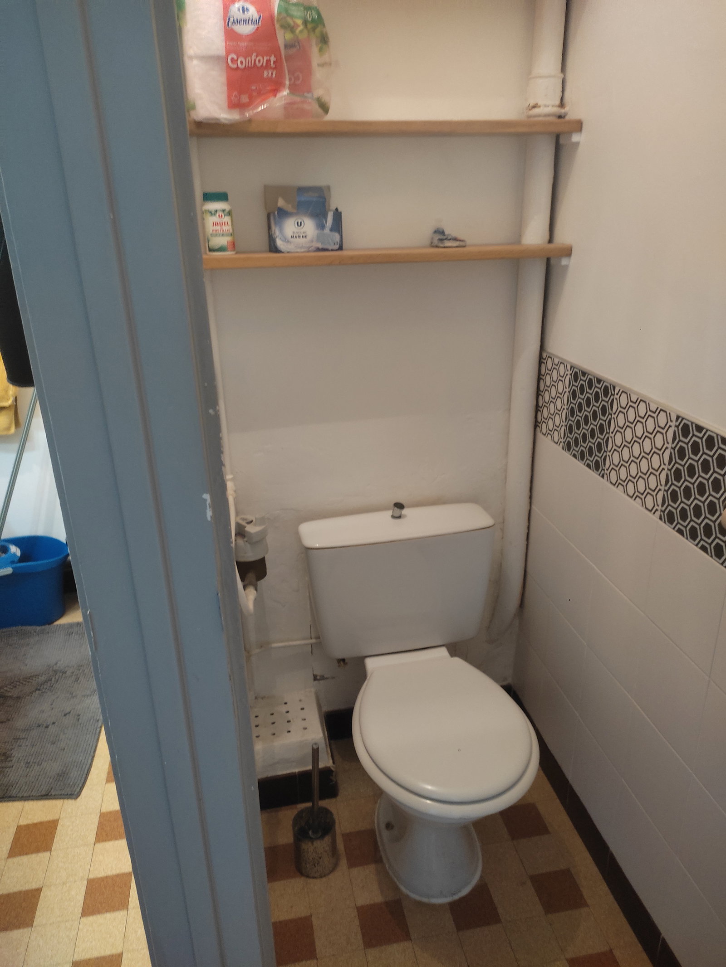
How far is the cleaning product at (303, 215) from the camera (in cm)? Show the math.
Opposite edges: (267, 219), (341, 219)
Real size parallel to the image plane ~ 15.5 cm
Size in the image = 341 - 267 = 74 px
Focal length ~ 730 px
Depth = focal length * real size / size in the image = 730 * 15.5 / 74 = 152.9 cm
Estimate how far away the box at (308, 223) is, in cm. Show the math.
Opposite edges: (267, 219), (341, 219)
Real size parallel to the image plane ~ 15.5 cm
Size in the image = 341 - 267 = 74 px
Depth = focal length * real size / size in the image = 730 * 15.5 / 74 = 152.9 cm
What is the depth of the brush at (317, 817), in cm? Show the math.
Opposite edges: (312, 743), (325, 876)
Real size parallel to the image plane ~ 30.4 cm
Size in the image = sqrt((325 - 312)**2 + (876 - 743)**2) = 134 px
Depth = focal length * real size / size in the image = 730 * 30.4 / 134 = 165.6 cm
